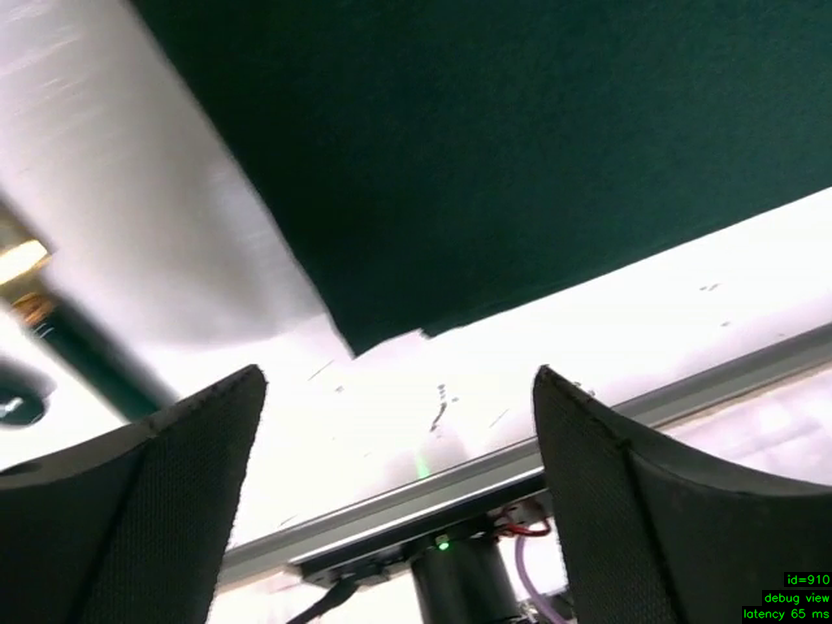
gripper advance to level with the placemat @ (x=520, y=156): 1.1 inches
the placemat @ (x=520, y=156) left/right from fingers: 1.2 inches right
